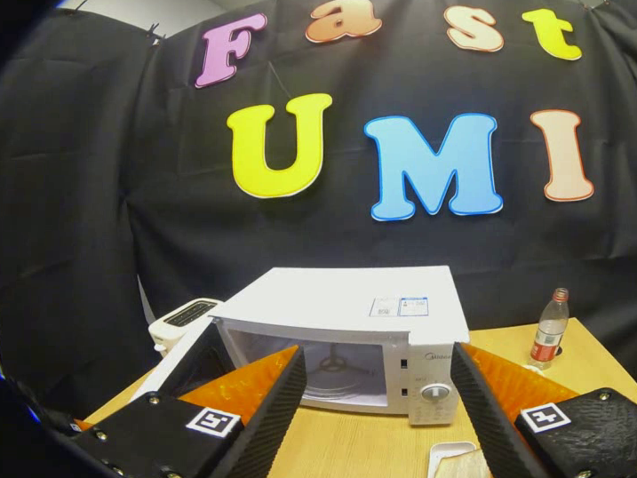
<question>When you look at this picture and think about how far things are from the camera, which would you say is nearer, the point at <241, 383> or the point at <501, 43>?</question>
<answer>The point at <241, 383>.</answer>
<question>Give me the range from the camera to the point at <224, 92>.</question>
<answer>74 cm.</answer>
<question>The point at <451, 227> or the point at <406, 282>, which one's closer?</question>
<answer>The point at <406, 282>.</answer>
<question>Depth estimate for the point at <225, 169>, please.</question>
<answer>78 cm.</answer>
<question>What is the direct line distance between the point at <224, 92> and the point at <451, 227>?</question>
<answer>81 cm.</answer>
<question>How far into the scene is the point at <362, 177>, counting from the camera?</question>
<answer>70 cm.</answer>
